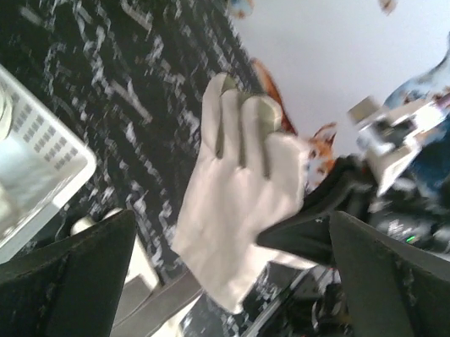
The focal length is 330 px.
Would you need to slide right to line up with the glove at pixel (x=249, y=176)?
yes

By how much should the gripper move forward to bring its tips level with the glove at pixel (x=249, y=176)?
0.131m

